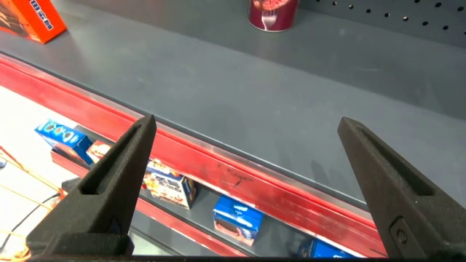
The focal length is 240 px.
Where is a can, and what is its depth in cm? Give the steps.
Position in the image: (272, 13)
Edge pixels: (249, 16), (294, 16)
Size in the image = 294 - 249 = 45 px
Actual size ≈ 6.4 cm
Depth = focal length * actual size / size in the image = 240 * 6.4 / 45 = 34.1 cm
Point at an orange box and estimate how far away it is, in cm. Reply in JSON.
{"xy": [31, 20], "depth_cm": 27.7}
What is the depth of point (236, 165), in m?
0.216
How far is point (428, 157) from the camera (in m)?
0.229
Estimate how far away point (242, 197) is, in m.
0.240
